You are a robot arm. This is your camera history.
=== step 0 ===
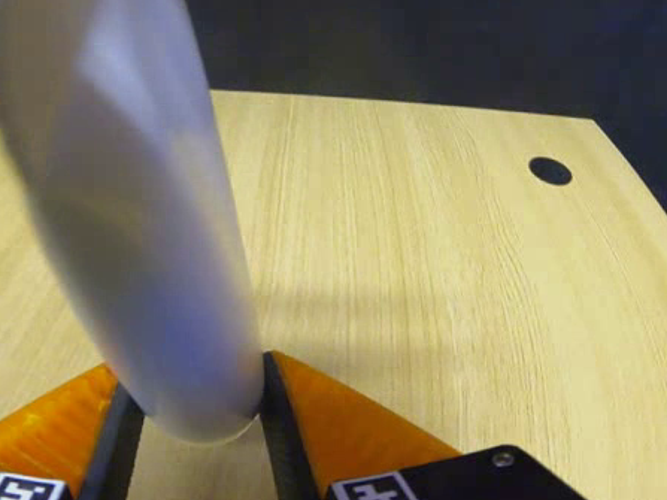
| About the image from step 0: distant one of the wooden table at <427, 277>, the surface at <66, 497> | the wooden table at <427, 277> |
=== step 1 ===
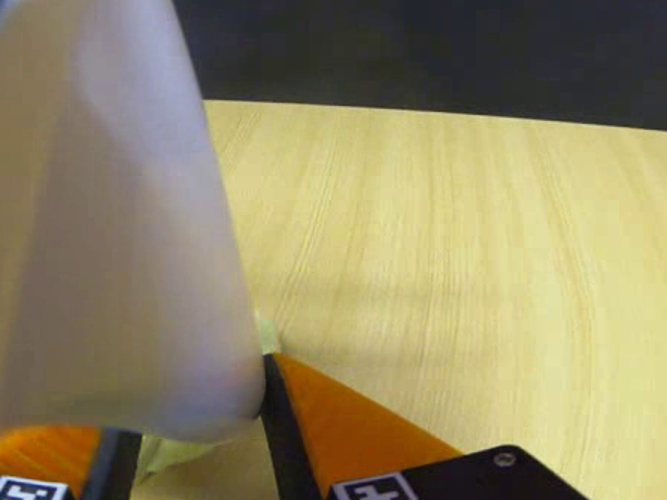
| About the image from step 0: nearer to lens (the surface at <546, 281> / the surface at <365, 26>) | the surface at <546, 281> |
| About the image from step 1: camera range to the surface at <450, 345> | 0.39 metres |
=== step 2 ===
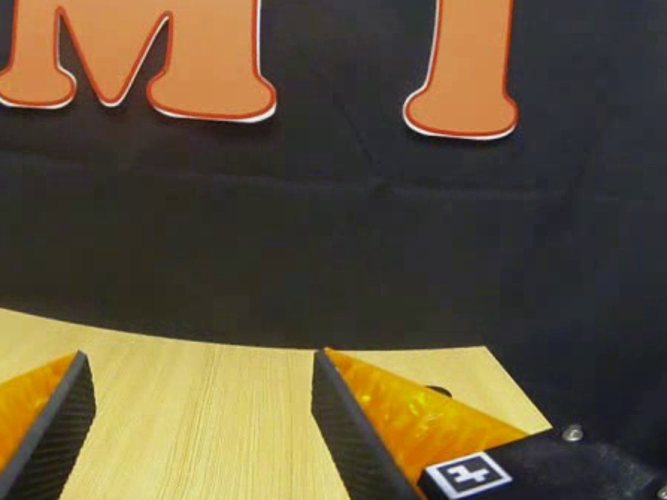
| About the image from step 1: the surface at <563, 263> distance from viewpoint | 0.44 metres |
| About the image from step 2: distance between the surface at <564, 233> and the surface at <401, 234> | 0.27 metres |
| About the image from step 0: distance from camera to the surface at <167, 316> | 0.09 metres |
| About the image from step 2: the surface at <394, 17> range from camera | 0.49 metres |
